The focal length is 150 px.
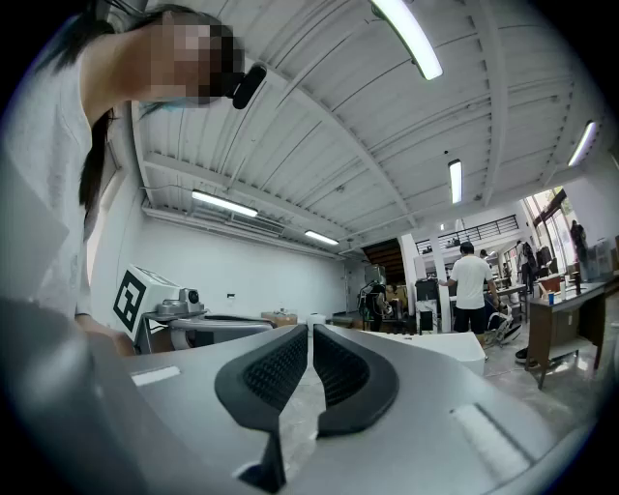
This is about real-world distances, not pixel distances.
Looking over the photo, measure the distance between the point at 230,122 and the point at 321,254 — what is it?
423.6cm

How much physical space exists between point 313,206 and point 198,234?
2717 millimetres

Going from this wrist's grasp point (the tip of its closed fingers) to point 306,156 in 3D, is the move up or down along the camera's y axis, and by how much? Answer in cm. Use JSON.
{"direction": "up", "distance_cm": 132.9}

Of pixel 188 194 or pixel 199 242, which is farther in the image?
pixel 199 242

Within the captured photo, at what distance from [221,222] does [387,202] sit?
3632 mm

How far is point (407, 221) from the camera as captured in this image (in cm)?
349.2

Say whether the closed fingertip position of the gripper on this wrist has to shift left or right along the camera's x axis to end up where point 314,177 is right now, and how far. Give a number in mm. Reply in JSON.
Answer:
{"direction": "right", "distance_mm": 87}

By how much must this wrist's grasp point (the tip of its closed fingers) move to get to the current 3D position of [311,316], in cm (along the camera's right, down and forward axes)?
(7.1, 193.2, 403.0)

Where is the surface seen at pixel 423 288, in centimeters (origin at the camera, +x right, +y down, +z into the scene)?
(290.3, 99.2, 314.6)

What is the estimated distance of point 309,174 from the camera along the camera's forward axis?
2.123 metres

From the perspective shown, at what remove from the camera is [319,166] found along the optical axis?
198.3cm

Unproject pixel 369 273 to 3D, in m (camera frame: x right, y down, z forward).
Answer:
(1.890, 0.731, 4.387)

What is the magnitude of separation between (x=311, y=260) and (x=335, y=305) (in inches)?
75.71

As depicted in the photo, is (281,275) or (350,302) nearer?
(281,275)

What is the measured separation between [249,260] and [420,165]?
4.061 meters

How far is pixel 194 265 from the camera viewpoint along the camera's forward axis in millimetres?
2736

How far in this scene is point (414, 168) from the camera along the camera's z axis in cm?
184.7

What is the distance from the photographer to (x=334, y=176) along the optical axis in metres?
2.163

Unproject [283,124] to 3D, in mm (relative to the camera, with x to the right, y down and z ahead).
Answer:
(-293, -1425, 1348)

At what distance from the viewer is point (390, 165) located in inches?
73.89

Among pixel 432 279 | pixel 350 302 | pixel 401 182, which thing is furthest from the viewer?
pixel 350 302

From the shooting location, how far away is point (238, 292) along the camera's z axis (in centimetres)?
321.8

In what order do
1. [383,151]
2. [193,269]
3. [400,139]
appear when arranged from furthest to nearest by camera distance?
[193,269] > [383,151] > [400,139]

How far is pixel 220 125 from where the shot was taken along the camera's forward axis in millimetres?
1232

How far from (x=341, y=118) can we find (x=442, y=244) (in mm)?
8958

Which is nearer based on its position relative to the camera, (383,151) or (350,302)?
(383,151)

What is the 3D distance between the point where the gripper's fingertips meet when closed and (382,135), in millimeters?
2162
